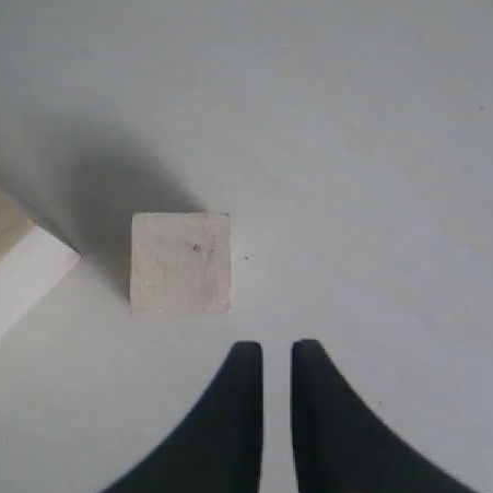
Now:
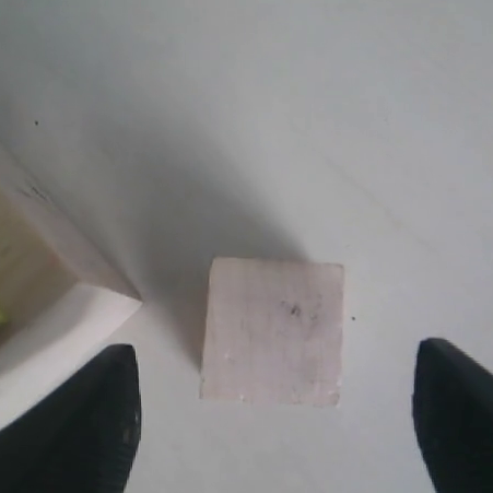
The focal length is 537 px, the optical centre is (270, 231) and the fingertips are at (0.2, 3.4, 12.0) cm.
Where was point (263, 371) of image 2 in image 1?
[175, 291]
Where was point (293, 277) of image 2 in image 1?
[193, 224]
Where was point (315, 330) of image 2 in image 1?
[211, 261]
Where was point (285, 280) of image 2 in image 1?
[188, 227]
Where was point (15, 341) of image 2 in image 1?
out of view
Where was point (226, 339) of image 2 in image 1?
[146, 271]
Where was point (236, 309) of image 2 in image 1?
[153, 250]
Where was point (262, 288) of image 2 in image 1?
[171, 233]
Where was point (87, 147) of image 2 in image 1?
[25, 136]
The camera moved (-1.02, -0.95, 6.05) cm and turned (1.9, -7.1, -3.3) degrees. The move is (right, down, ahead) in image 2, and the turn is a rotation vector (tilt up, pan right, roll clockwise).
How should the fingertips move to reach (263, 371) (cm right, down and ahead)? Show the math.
Same point in image 1: (175, 291)
Lens distortion: small
With the camera's turn undone = (175, 291) rotated by (-1.9, 7.1, 3.3) degrees = (238, 304)
Shift in y = 304 − 371 = -67 px
Pixels from centre = 304 − 231 = 73 px
Depth = (focal length × move down − pixels from centre × move ahead) / shift = (537 × (-0.95) − 73 × 6.05) / (-67) = (-510.15 − 441.65) / (-67) = -951.8 / (-67) = 14.2 cm
Right of the camera = (x − centre x) × depth / focal length = (263 − 270) × 14.2 / 537 = -0.2 cm
Down from the camera = (y − centre y) × depth / focal length = (371 − 231) × 14.2 / 537 = 3.7 cm
From the fingertips = (right, down, depth) − fingertips = (-0.2, 3.7, 14.2) − (0.2, 3.4, 12.0) = (-0.4, 0.3, 2.2) cm
Would closing now pinch that exact spot? no
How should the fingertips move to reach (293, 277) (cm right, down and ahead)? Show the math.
Same point in image 1: (193, 224)
Lens distortion: small
With the camera's turn undone = (193, 224) rotated by (-1.9, 7.1, 3.3) degrees = (260, 239)
Shift in y = 239 − 277 = -38 px
Pixels from centre = 239 − 231 = 8 px
Depth = (focal length × move down − pixels from centre × move ahead) / shift = (537 × (-0.95) − 8 × 6.05) / (-38) = (-510.15 − 48.4) / (-38) = -558.55 / (-38) = 14.7 cm
Right of the camera = (x − centre x) × depth / focal length = (293 − 270) × 14.7 / 537 = 0.6 cm
Down from the camera = (y − centre y) × depth / focal length = (277 − 231) × 14.7 / 537 = 1.3 cm
From the fingertips = (right, down, depth) − fingertips = (0.6, 1.3, 14.7) − (0.2, 3.4, 12.0) = (0.4, -2.1, 2.7) cm
Would closing now pinch that exact spot? no
